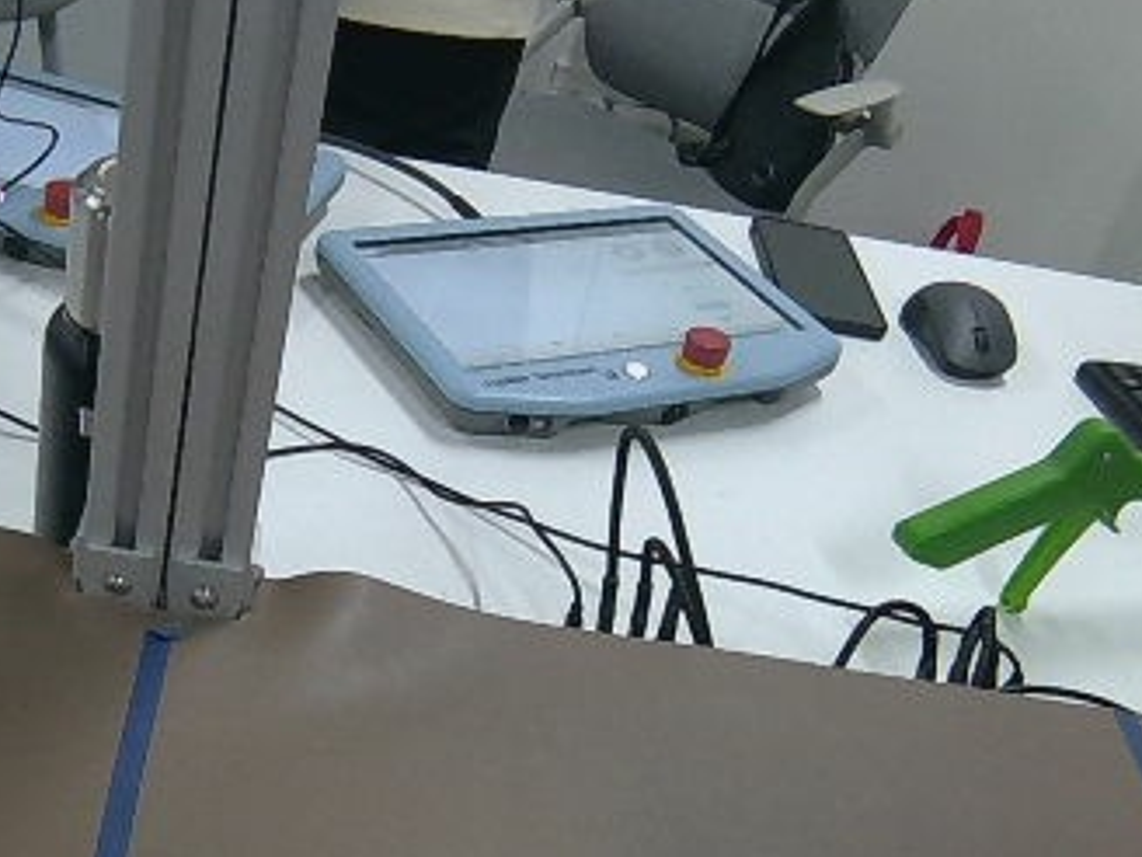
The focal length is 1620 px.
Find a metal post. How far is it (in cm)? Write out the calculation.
Pixel: (189, 186)
Edges: (119, 152), (305, 178)
Apparent span = sqrt((305 - 119)^2 + (178 - 152)^2) = 188 px
Physical span ≈ 6.0 cm
Distance = focal length * physical span / apparent span = 1620 * 6.0 / 188 = 51.7 cm
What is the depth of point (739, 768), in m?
0.607
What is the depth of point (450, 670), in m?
0.622
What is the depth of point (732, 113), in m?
2.217
